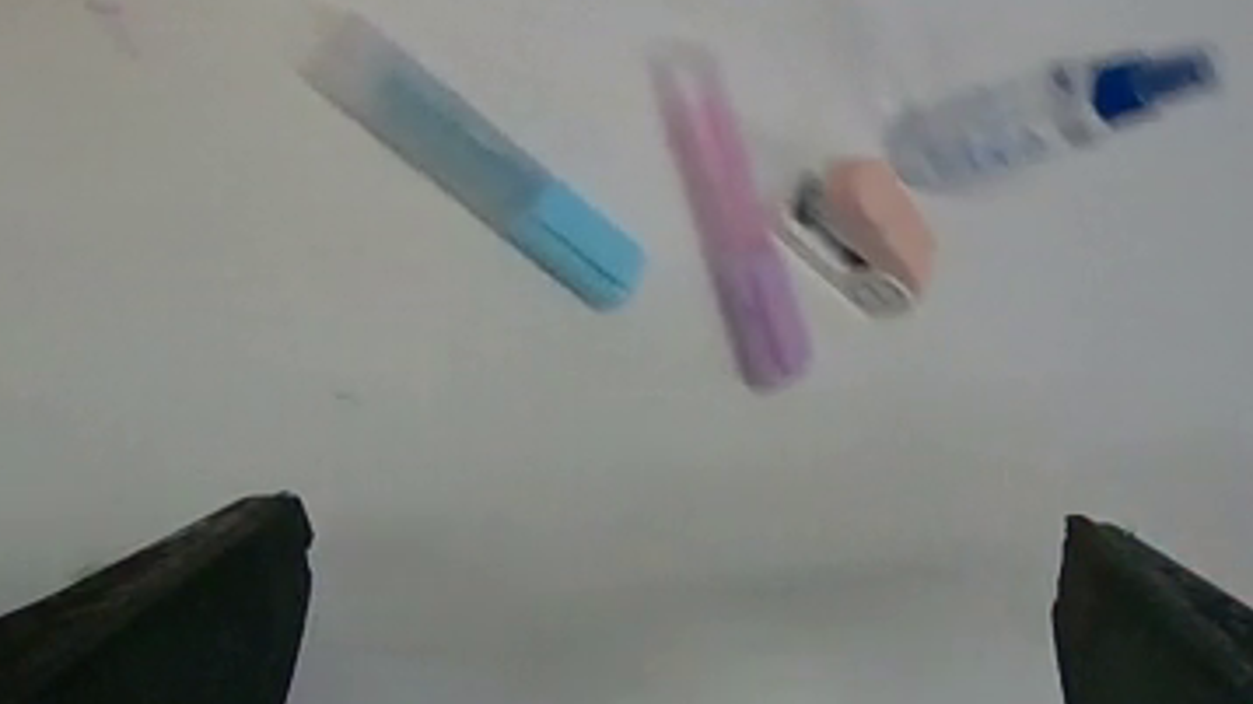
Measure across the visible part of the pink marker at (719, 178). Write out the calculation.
True size ≈ 12.1 cm
Opposite edges: (678, 47), (784, 384)
Size in pixels = sqrt((784 - 678)^2 + (384 - 47)^2) = 353 px
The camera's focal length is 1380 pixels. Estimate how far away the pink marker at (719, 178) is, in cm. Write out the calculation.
Depth = focal length * true size / size in pixels = 1380 * 12.1 / 353 = 47.3 cm
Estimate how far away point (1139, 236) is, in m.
0.66
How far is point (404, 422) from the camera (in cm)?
38.6
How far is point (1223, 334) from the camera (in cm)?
70.4
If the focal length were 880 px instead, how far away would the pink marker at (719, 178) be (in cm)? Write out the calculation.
Depth = focal length * true size / size in pixels = 880 * 12.1 / 353 = 30.2 cm
